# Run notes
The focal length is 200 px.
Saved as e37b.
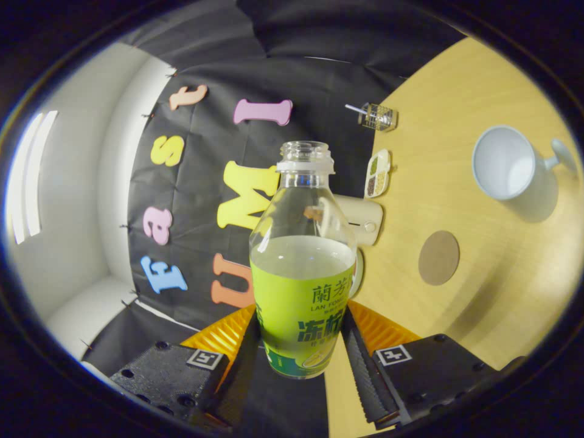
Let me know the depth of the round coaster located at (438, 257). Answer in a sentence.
Its depth is about 270 mm.

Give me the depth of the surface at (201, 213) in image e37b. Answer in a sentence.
The surface at (201, 213) in image e37b sits about 908 mm away.

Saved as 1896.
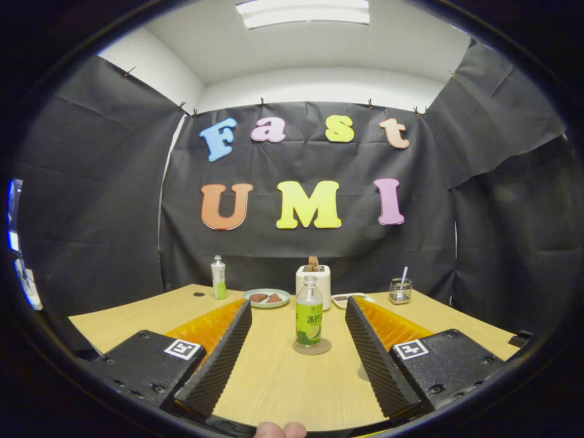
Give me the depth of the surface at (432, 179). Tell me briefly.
Roughly 967 mm.

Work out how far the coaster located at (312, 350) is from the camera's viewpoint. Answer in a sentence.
I'd estimate 339 mm.

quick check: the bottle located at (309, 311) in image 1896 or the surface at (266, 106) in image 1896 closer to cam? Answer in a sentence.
The bottle located at (309, 311) in image 1896 sits closer.

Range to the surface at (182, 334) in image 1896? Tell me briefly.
Estimated at 76 mm.

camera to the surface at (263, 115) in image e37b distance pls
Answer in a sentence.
I'd estimate 802 mm.

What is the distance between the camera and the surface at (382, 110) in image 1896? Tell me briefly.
1112 mm.

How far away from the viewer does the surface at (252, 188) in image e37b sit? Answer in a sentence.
It's roughly 863 mm from the lens.

